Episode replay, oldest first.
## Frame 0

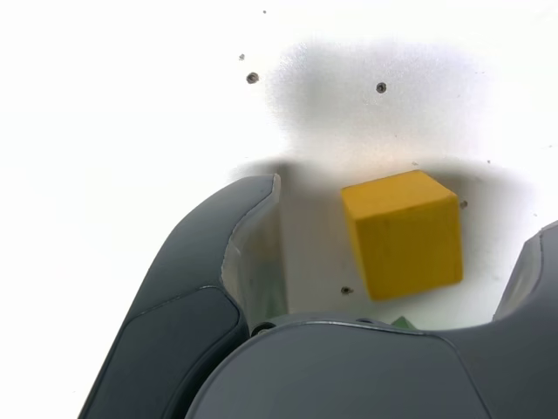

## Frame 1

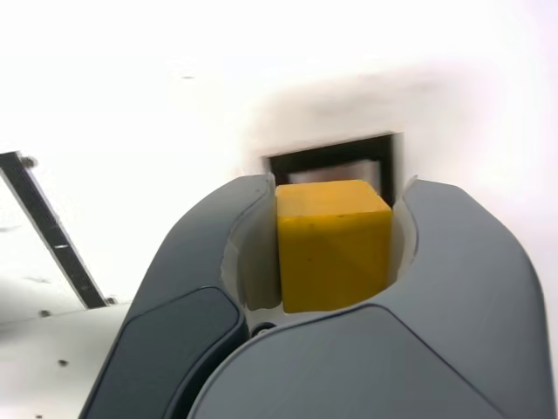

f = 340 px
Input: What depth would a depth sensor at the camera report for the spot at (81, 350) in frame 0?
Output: 20.5 cm.
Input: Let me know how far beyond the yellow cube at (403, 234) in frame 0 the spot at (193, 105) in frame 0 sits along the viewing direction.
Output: 2.3 cm.
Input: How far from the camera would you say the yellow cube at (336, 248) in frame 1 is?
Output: 11.1 cm.
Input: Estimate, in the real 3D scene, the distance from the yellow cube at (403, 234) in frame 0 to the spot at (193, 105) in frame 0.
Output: 10.7 cm.
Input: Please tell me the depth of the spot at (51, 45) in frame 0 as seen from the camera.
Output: 14.7 cm.
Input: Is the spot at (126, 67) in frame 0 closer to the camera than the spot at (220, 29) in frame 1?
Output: Yes.
